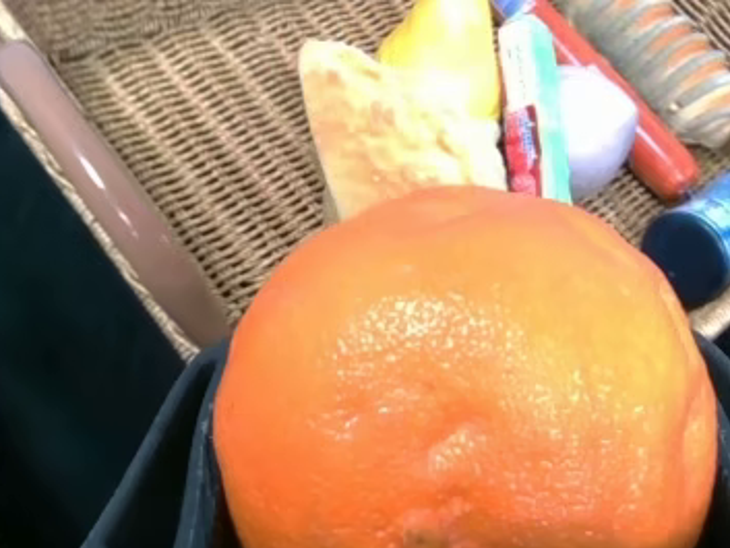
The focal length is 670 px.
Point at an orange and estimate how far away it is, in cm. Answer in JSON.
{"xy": [466, 406], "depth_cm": 7.0}
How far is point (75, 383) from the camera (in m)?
0.260
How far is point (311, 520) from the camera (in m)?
0.075
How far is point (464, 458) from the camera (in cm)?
7.0
